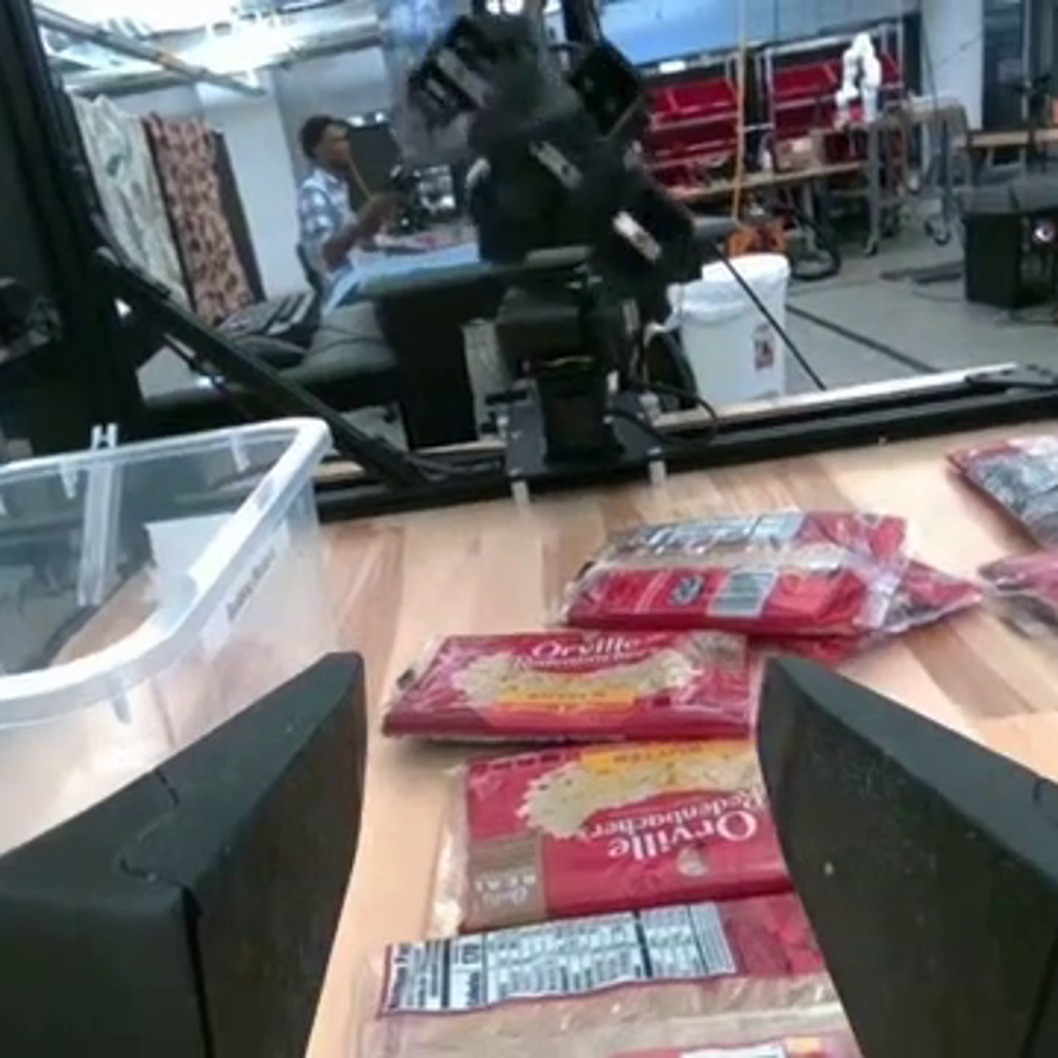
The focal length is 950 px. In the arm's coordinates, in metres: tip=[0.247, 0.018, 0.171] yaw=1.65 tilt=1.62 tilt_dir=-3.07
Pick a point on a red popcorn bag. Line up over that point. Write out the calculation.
Red popcorn bag: at (542, 686)
Where the gripper would land: below the image
Gap right in the image ≈ -0.008 m
Gap up in the image ≈ 0.280 m
Image right, in the arm's axes = (cos(yaw), sin(yaw)) = (cos(1.65), sin(1.65)) = (-0.079, 0.997)
Image up, in the arm's axes = (-sin(yaw), cos(yaw)) = (-0.997, -0.079)
Move = gap right × image right + gap up × image up = -0.008 × (-0.079, 0.997) + 0.280 × (-0.997, -0.079) = (-0.279, -0.030) m
Target = tip + move = (0.247, 0.018) + (-0.279, -0.030) = (-0.032, -0.012) m
Length of the move = √((-0.279)² + (-0.030)²) = 0.281 m
Lined up already (within 0.02 m)? 0.281 ≥ 0.02, so no
